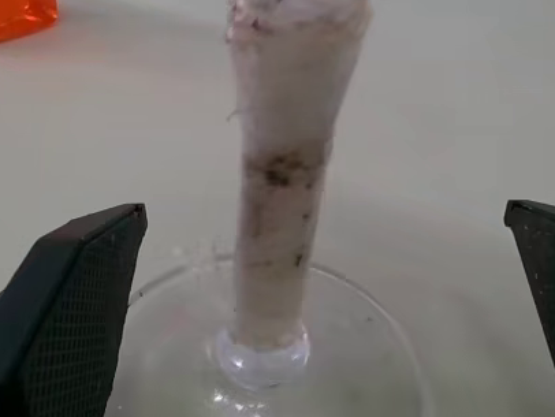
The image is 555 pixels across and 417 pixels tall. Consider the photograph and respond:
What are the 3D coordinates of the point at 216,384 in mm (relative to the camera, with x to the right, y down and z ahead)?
(-12, 35, 108)

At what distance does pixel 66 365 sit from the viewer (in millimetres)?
67

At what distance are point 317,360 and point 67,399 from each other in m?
0.058

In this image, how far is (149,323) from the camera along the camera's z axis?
117 millimetres

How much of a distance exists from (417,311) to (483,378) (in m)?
0.019

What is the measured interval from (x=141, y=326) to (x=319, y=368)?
0.039m

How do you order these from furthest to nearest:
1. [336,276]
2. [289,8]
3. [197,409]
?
[336,276]
[197,409]
[289,8]

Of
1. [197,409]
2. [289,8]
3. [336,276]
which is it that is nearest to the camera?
[289,8]

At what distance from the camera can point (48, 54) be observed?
23.0 cm

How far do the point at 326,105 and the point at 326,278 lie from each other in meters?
0.065

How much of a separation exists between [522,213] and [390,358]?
0.041 m

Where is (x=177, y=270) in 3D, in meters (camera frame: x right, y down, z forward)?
(-0.024, 0.015, 0.130)

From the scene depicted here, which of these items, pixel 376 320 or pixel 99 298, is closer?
pixel 99 298

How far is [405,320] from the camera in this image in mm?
122

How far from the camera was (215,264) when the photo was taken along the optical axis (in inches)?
5.19

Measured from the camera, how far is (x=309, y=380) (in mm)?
110

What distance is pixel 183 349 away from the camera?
11.3 centimetres

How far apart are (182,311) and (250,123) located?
0.194 feet

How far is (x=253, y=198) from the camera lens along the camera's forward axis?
0.086 m

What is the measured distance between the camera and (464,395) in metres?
0.108

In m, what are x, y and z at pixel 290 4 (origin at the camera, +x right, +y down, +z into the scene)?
(0.002, -0.024, 0.061)

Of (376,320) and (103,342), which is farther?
(376,320)
